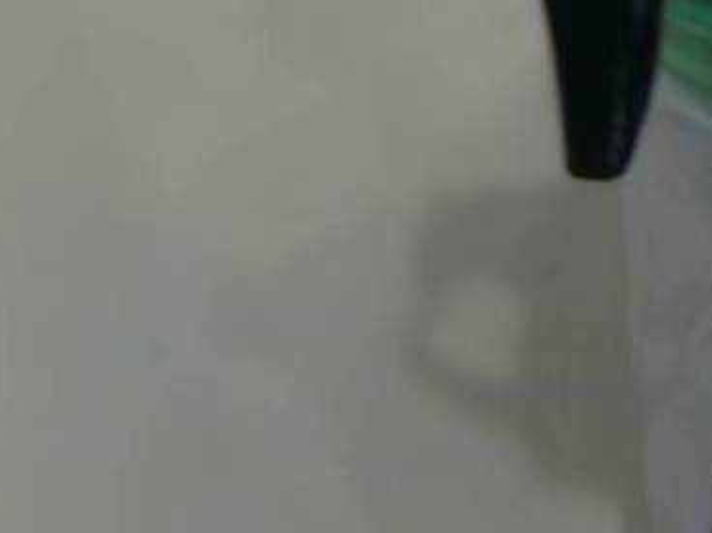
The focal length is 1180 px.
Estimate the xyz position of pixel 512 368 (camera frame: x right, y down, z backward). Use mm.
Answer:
(41, 27, -305)

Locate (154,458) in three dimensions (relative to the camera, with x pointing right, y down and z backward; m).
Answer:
(-0.054, 0.052, -0.315)

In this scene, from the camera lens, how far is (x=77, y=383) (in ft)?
1.070

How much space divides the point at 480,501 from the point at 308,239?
0.281 ft

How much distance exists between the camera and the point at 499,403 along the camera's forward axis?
11.87 inches

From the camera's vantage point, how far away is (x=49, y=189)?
34.6cm

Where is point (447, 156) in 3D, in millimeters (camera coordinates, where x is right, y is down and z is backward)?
(25, -30, -326)

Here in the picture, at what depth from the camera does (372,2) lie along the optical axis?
0.345 metres

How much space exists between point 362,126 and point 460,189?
0.111 ft

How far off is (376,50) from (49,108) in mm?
100

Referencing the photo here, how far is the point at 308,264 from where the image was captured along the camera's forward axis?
32.3 cm

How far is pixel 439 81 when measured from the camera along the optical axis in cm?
33.4

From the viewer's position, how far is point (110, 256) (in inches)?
13.22

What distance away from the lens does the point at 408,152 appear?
327 mm

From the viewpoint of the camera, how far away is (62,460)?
320 millimetres

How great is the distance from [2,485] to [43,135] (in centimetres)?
10.3

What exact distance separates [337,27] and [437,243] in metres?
0.074

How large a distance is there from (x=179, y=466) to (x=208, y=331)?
0.037m
